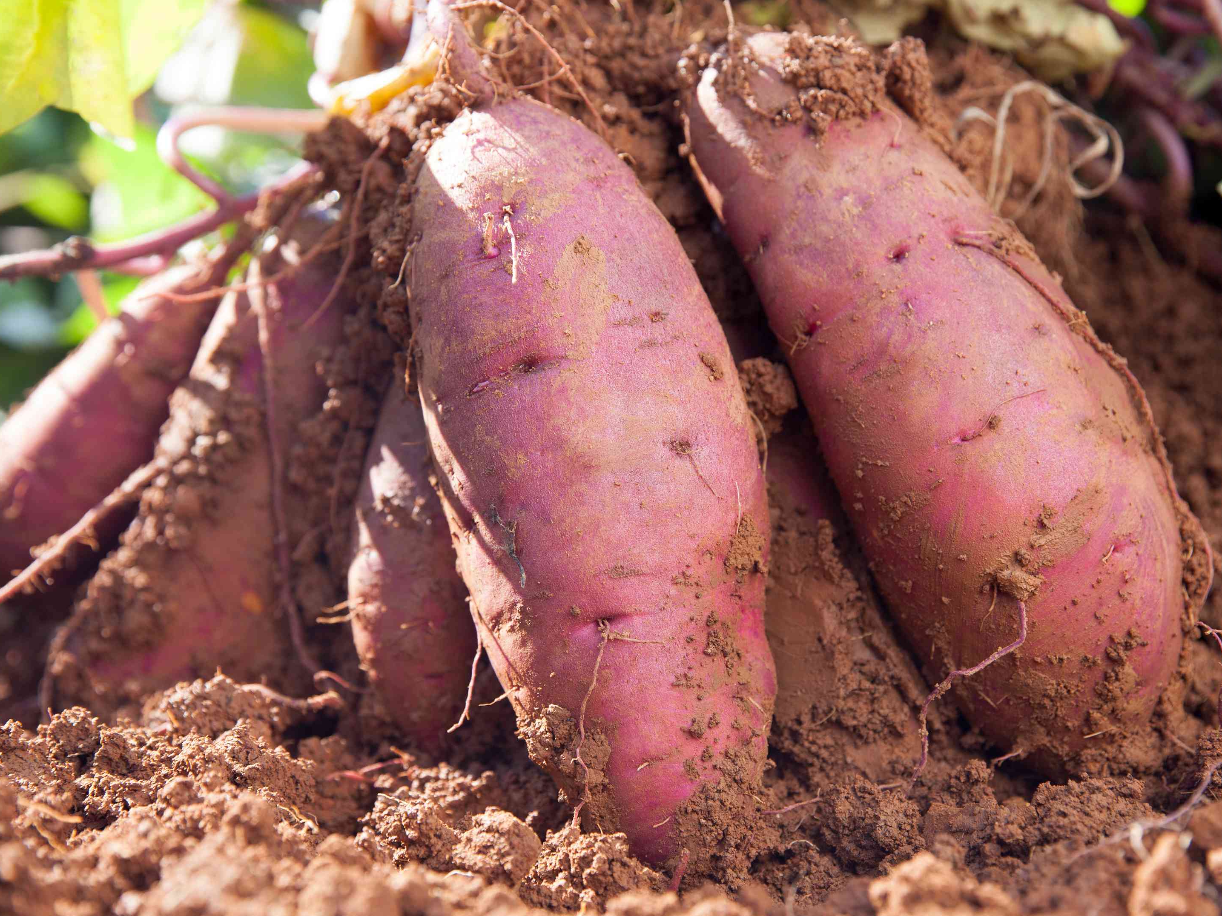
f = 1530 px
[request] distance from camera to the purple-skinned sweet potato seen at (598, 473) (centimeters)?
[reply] Roughly 30.0 cm from the viewpoint.
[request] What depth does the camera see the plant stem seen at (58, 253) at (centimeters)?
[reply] Maybe 38.6 cm.
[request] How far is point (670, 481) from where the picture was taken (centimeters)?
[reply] 30.2 cm.
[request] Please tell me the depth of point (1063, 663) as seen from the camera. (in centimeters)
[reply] The camera is 30.9 cm from point (1063, 663).
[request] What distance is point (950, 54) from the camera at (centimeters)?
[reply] About 38.6 cm from the camera.
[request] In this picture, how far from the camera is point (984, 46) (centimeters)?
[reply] It's roughly 38.3 cm from the lens.
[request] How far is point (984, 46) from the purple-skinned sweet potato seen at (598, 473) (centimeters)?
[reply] It's about 16.7 cm.
